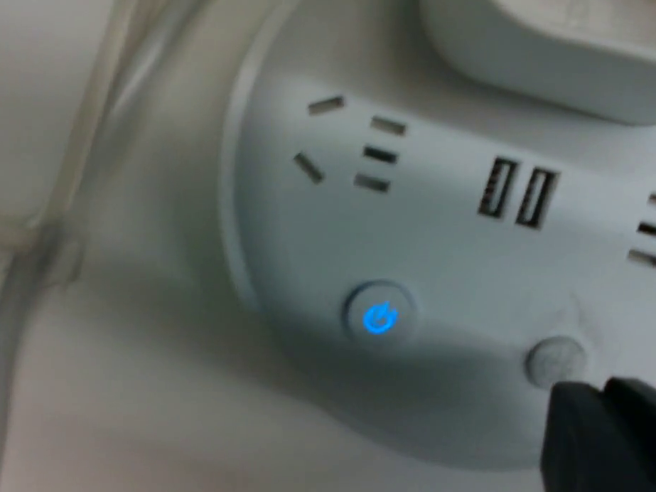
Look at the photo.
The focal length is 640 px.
Input: Give me the range from the camera to point (484, 419).
Output: about 6.6 in
Input: Give me the range from the camera to point (646, 215).
Output: about 6.2 in
Input: Give me the range from the camera to the blue-lit button at (379, 316).
Output: about 6.3 in
Input: Give me the range from the camera to point (295, 26).
Output: about 6.1 in
Input: Give me the range from the camera to the grey button at (554, 357).
Output: about 6.3 in
Input: Give me the range from the camera to point (439, 411).
Output: about 6.6 in
Input: How far is point (168, 271) beyond point (93, 124) as seen from the camera?
Output: about 1.0 in
Input: The blue-lit button at (379, 316) from the grey button at (554, 357), distance?
Output: about 1.8 in
